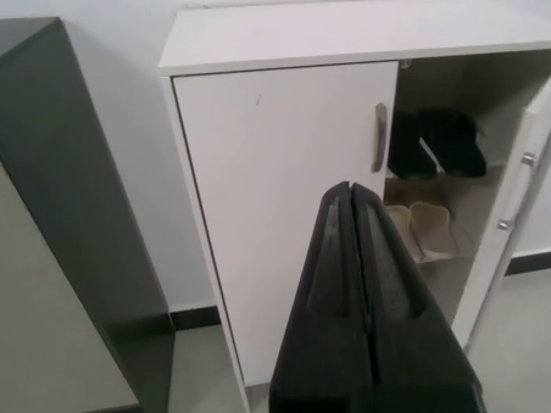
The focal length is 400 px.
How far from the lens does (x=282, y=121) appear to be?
1.486 ft

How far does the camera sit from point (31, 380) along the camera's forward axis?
2.187 feet

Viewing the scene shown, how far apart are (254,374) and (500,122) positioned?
2.032 ft

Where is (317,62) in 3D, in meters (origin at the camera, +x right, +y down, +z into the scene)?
(0.045, -0.151, 0.417)

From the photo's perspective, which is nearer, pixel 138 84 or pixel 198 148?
pixel 198 148

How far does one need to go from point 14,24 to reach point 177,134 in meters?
0.32

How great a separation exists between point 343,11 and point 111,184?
491 mm

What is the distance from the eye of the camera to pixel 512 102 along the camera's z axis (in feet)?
1.92

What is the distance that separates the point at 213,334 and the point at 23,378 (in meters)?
0.43

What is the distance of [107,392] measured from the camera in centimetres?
71.3

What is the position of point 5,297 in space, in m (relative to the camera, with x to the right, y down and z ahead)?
(-0.356, 0.122, 0.562)

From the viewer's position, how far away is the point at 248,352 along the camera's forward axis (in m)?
0.69

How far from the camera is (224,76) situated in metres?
0.42

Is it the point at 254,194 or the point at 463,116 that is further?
the point at 463,116

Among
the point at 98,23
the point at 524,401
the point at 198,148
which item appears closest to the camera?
the point at 198,148

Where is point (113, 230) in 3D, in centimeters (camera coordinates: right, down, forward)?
(-28.0, 4.3, 72.5)

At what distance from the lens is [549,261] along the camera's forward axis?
42.41 inches

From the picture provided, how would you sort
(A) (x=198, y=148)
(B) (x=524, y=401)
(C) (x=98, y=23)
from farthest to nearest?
1. (B) (x=524, y=401)
2. (C) (x=98, y=23)
3. (A) (x=198, y=148)

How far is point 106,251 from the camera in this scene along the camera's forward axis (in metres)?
0.69

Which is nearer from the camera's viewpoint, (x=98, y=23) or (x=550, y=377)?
(x=98, y=23)

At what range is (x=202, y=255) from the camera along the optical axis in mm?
912

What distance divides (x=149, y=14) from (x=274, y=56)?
1.033 feet

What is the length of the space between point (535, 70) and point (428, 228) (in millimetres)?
323
